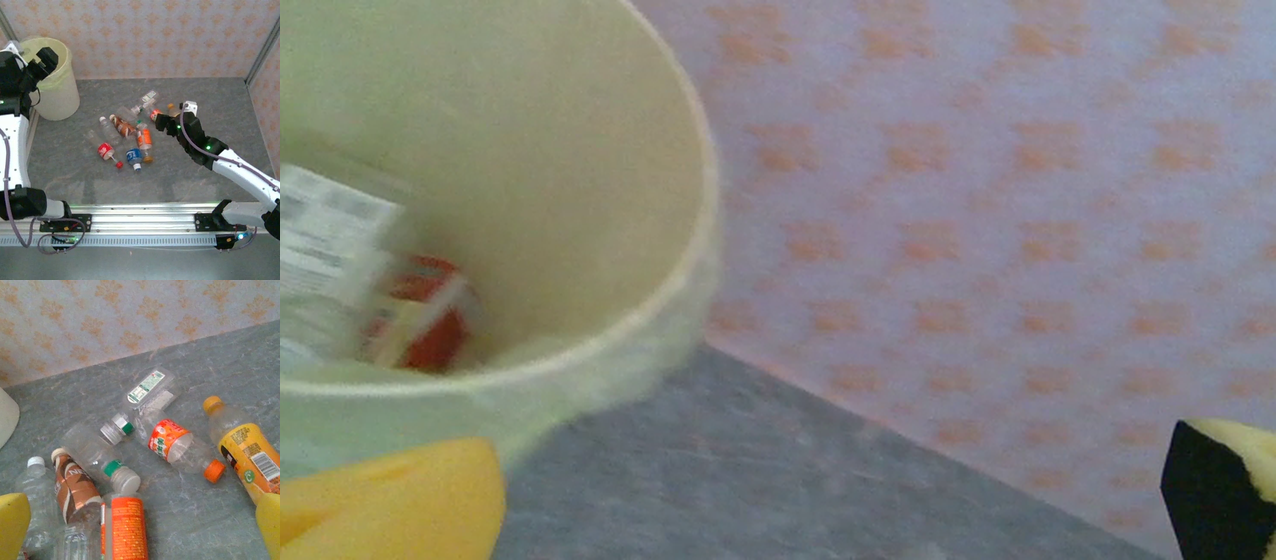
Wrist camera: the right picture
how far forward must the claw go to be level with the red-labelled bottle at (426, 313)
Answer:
10.7 inches.
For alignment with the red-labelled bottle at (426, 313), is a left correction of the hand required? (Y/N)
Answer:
Y.
